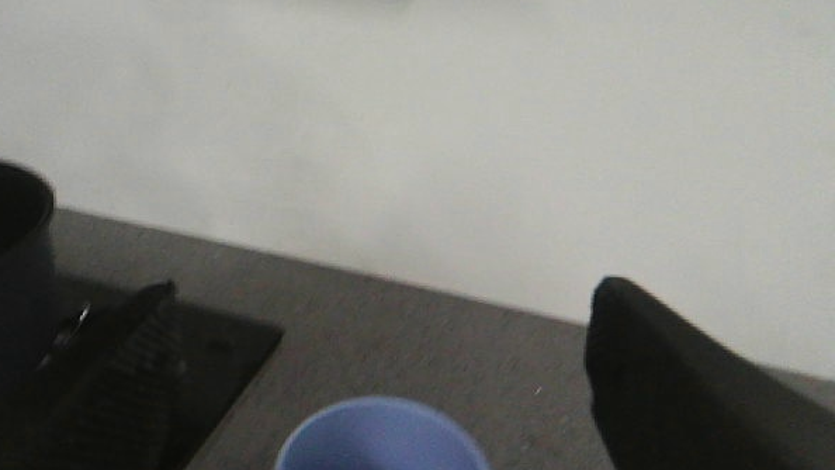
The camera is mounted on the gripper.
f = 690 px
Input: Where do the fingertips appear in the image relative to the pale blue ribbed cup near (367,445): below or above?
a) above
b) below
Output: a
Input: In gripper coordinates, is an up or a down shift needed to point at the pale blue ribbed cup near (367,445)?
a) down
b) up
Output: a
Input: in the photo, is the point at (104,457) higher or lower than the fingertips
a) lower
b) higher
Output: a
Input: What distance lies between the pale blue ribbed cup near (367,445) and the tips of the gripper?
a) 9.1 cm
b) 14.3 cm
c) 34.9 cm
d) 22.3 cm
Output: d
